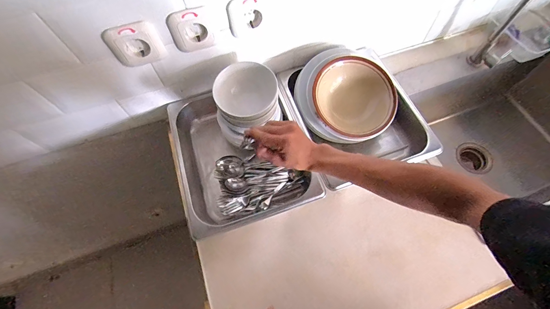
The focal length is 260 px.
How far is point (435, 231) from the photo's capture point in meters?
0.510

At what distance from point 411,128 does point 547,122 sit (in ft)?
2.164

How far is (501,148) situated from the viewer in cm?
98.2

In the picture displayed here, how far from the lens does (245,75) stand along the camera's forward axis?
532 mm

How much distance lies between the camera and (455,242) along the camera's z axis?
493 mm

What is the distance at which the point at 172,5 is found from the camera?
17.24 inches

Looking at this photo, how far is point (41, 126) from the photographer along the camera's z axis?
0.564 m

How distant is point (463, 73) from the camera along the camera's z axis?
780 millimetres

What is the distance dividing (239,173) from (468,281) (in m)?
0.488

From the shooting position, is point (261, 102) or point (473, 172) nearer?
point (261, 102)

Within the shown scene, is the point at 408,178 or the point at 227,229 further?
the point at 227,229

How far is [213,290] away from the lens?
0.500 meters

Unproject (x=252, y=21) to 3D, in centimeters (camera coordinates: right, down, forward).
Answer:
(-4.4, -26.2, 51.7)

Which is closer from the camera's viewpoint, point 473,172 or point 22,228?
point 473,172

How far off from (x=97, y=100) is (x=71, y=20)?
179mm

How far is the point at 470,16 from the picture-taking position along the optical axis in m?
0.736

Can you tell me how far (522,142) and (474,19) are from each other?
0.485 m

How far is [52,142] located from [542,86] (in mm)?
1346

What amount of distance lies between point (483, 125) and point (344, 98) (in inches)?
27.96

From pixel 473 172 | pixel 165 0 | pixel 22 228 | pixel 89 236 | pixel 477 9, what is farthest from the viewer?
pixel 89 236

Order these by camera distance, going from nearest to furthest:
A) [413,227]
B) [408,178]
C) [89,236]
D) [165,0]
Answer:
[408,178] < [165,0] < [413,227] < [89,236]

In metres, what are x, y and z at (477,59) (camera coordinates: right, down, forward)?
(0.577, -0.271, 0.725)

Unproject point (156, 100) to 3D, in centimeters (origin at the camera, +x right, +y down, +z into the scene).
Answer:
(-26.6, -12.2, 60.3)
